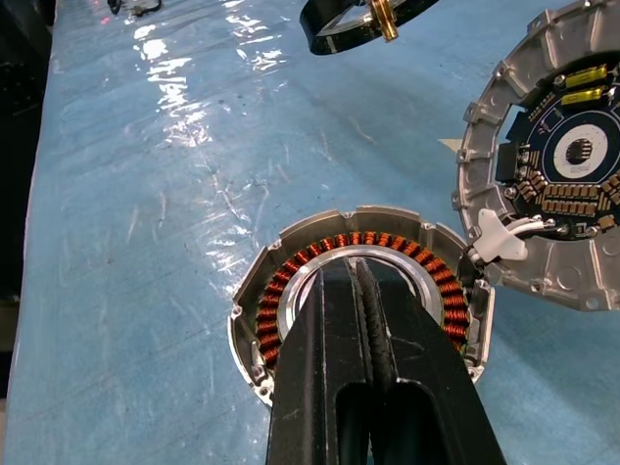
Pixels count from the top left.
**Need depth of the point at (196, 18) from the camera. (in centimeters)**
54

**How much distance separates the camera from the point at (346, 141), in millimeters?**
271

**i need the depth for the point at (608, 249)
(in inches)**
4

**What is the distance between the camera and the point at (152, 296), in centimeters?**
20

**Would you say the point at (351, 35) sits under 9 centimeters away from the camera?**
no

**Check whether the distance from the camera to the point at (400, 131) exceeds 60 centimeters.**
no

